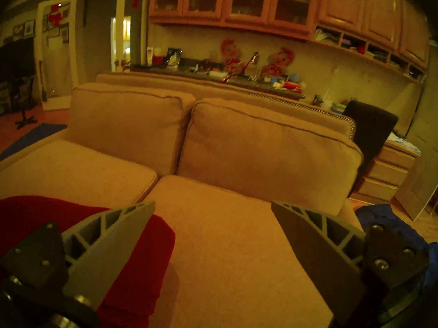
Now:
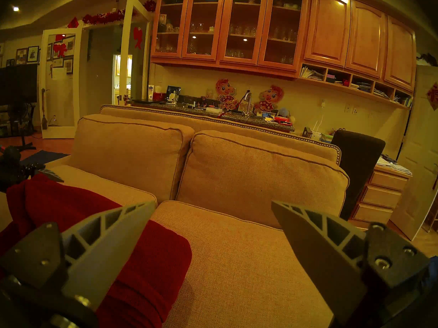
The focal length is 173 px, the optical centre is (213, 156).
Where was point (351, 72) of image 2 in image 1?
[367, 39]
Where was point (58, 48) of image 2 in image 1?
[54, 17]
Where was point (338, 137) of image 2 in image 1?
[351, 109]
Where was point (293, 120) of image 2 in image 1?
[304, 86]
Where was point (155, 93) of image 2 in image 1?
[155, 56]
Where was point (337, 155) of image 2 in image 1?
[351, 129]
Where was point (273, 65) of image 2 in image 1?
[284, 25]
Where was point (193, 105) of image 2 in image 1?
[196, 68]
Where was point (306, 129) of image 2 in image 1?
[316, 97]
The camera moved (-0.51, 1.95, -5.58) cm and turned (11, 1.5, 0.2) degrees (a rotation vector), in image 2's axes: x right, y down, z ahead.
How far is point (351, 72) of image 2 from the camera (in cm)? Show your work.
Same point in image 1: (367, 39)
Lens distortion: too large to triangulate
Depth ≈ 148.2 cm
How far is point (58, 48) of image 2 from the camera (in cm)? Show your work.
Same point in image 1: (54, 17)
Lens distortion: too large to triangulate
Depth ≈ 249.0 cm
